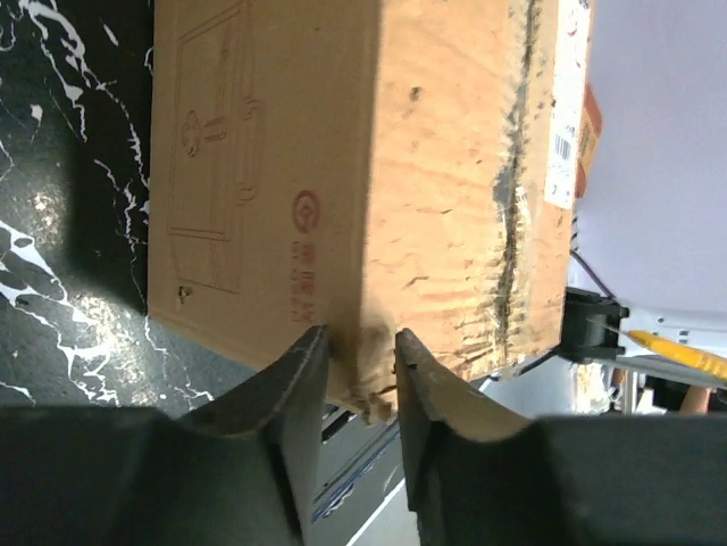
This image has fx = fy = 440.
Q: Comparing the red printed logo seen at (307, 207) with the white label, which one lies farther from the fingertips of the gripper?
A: The white label
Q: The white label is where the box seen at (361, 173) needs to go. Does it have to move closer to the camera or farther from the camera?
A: Farther
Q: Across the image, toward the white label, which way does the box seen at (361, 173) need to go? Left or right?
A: Right
